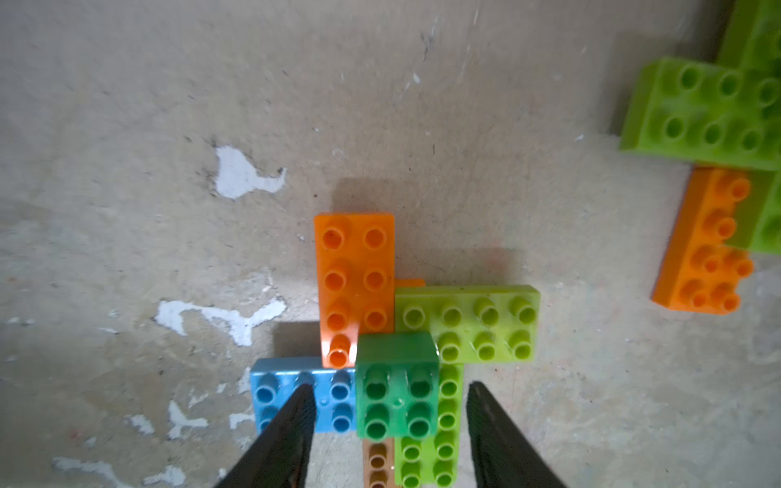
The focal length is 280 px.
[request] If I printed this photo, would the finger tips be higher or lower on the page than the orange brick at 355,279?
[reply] lower
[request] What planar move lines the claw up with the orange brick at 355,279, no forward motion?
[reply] 15 mm left and 24 mm up
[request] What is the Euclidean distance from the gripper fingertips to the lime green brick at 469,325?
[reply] ~46 mm
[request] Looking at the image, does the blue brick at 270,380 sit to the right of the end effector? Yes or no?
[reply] no
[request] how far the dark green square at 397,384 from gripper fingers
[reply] ~9 mm
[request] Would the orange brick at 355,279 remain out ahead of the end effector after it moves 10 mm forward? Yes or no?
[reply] yes
